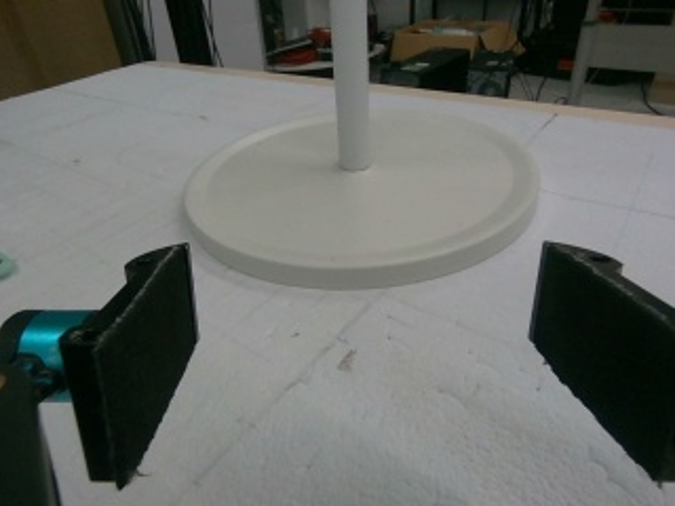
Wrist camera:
the surface at 165,79 camera depth ... 571 millimeters
further back: the surface at 536,85 or the surface at 268,203 ... the surface at 536,85
the surface at 600,283 vs the surface at 659,264 nearer ... the surface at 600,283
closer one (the surface at 296,391, the surface at 144,98) ... the surface at 296,391
estimated 3D distance, the surface at 659,264 to the surface at 296,391 ... 166 millimeters
